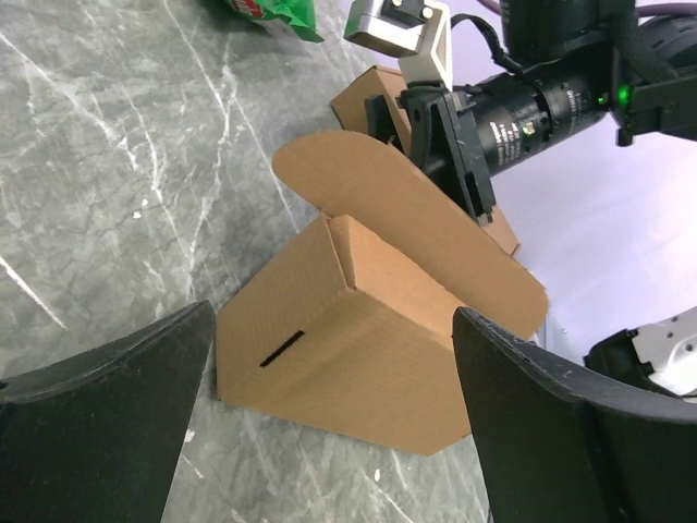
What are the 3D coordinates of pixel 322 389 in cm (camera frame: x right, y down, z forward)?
(-1.3, 6.6, 22.5)

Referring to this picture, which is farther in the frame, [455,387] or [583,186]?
[583,186]

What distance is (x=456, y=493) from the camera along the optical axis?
349 mm

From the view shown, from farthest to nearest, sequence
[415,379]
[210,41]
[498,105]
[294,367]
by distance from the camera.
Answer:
[210,41] > [498,105] > [415,379] > [294,367]

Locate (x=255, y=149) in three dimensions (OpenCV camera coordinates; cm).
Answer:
(-7.3, -9.1, 33.9)

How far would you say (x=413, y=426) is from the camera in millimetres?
274

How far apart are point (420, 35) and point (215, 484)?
0.885 ft

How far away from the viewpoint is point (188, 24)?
1.119ft

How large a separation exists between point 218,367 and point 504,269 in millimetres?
177

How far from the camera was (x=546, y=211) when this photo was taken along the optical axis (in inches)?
27.94

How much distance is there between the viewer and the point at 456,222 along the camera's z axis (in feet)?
0.774

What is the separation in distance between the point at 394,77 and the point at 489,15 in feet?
0.826

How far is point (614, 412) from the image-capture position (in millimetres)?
60

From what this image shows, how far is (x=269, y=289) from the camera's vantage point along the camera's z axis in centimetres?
22.4

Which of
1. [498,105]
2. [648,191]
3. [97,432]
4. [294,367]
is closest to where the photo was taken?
[97,432]

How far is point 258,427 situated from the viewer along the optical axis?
0.238 meters

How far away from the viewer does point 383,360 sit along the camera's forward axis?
0.216 metres

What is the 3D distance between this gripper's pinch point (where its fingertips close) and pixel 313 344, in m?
0.054

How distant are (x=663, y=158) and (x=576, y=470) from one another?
0.715 metres

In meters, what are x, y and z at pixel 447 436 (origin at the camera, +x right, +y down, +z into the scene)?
(0.069, 0.119, 0.294)

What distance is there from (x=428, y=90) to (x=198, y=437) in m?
0.224

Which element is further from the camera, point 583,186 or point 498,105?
point 583,186

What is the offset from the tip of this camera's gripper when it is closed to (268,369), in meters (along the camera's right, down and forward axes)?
(-0.032, 0.033, 0.056)

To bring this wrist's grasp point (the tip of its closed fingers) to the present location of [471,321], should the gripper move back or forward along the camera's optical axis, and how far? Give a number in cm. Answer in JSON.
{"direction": "back", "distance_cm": 2.4}

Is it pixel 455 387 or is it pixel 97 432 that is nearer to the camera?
pixel 97 432

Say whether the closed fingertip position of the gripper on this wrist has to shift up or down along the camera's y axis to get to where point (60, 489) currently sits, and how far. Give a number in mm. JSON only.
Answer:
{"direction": "down", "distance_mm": 22}

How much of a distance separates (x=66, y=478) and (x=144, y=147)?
227 mm
